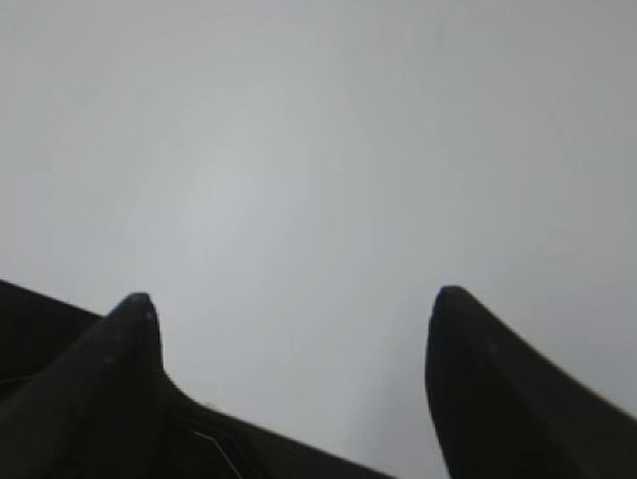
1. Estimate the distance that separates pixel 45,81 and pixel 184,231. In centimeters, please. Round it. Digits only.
12
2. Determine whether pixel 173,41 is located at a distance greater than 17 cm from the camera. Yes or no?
Yes.
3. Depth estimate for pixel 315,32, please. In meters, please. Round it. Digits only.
0.35
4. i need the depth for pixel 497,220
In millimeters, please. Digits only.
330
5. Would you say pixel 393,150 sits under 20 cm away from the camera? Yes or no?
No.
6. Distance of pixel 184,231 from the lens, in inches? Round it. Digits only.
13
